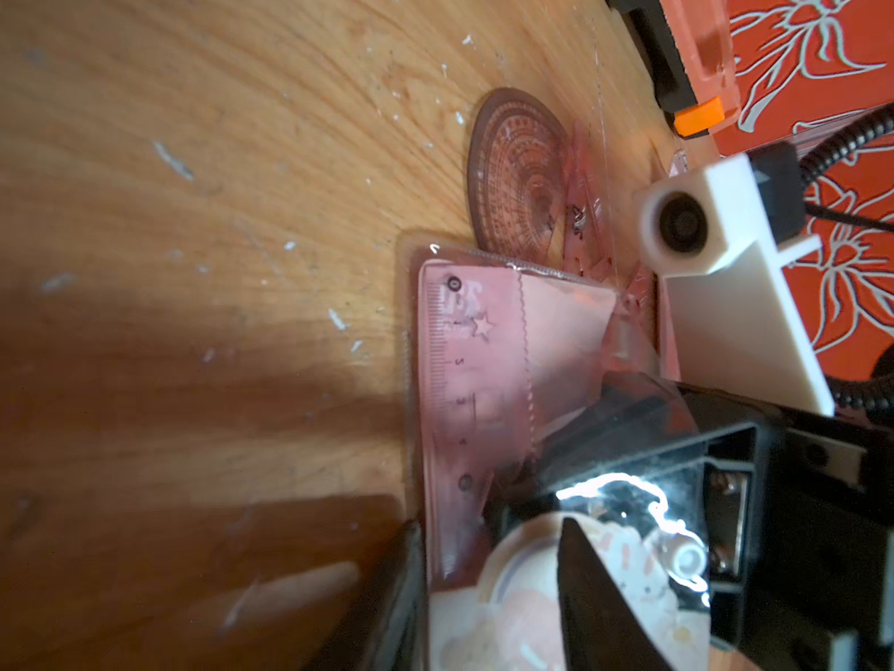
How far forward of the tool tip is the ruler set pouch seen at (492, 353), along the tool axis? 1.6 in.
how far up or down should you move the gripper, in its own frame, to line up on the ruler set pouch seen at (492, 353)? Up 1.0 in.
